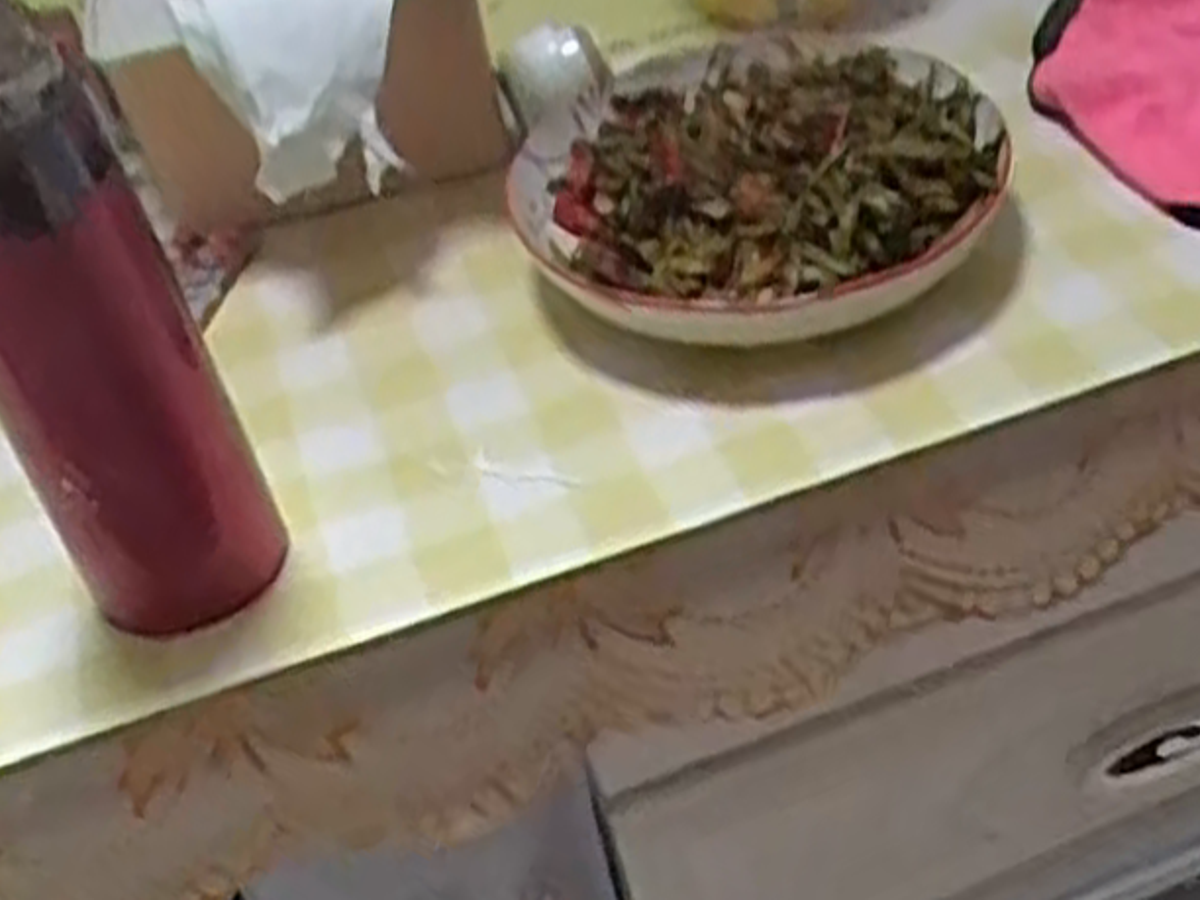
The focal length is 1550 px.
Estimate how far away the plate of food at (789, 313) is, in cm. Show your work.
Endpoints: (504, 190), (1011, 181)
True size ≈ 22.1 cm
Apparent size = √((1011 − 504)² + (190 − 181)²) = 507 px
Depth = focal length × true size ÷ apparent size = 1550 × 22.1 ÷ 507 = 67.6 cm
